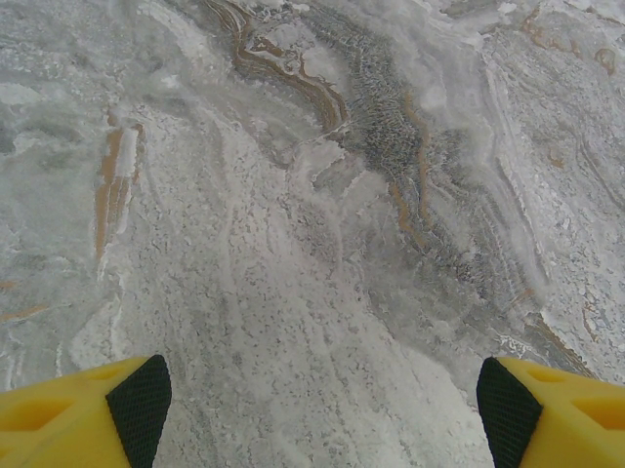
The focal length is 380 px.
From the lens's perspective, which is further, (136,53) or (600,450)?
(136,53)

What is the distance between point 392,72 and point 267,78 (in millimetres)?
58

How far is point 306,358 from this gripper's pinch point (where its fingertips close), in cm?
4.7

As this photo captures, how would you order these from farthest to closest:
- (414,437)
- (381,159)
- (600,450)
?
(381,159), (414,437), (600,450)

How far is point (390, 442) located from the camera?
0.14 m

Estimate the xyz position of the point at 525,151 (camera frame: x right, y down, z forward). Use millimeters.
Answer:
(98, -39, 179)

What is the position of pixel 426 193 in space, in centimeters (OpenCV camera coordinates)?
(4.6, -1.8, 16.3)

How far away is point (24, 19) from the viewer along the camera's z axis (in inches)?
5.80

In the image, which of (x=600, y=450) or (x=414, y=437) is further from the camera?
(x=414, y=437)

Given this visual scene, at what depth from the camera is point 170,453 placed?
0.12 m

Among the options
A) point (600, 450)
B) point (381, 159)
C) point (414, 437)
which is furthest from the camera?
point (381, 159)

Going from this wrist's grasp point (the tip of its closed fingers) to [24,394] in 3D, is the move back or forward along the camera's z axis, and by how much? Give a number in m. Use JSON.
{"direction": "back", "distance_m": 0.023}

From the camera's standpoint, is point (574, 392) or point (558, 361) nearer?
point (574, 392)

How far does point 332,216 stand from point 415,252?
0.121ft

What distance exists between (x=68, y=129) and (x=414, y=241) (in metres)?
0.14

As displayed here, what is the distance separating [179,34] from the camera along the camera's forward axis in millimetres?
158

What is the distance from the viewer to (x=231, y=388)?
5.16 inches

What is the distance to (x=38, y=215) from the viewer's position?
0.13 metres

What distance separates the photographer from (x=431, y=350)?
14.8cm

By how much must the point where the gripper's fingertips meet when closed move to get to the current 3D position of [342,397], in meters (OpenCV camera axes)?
(0.008, 0.024, 0.045)

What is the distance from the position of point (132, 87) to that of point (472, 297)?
0.16 meters

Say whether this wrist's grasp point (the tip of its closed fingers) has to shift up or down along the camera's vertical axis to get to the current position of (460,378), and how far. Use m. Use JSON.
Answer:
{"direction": "down", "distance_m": 0.021}

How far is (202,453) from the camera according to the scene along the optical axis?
0.12 m

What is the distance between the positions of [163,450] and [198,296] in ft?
0.17

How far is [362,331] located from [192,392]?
0.208ft

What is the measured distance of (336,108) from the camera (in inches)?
6.48

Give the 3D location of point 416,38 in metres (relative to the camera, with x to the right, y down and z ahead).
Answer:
(0.047, -0.094, 0.182)
